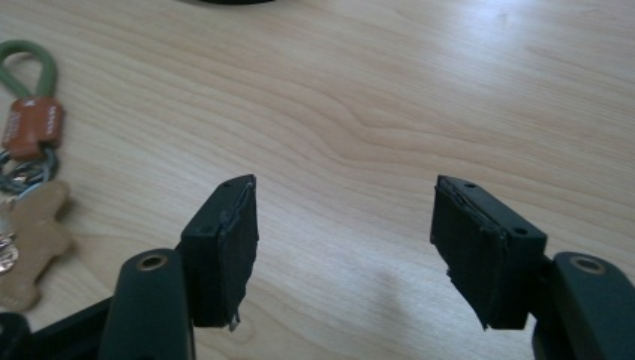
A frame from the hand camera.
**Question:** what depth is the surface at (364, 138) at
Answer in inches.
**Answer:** I'd estimate 7.0 in.

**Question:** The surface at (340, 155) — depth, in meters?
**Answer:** Maybe 0.173 m.

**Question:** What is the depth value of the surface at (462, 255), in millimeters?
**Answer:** Roughly 84 mm from the viewpoint.

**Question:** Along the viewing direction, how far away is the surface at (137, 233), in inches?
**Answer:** It's 6.0 in away.

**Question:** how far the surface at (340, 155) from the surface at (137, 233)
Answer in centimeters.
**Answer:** Around 10.7 cm.

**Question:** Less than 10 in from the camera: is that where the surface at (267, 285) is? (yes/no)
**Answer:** Yes.

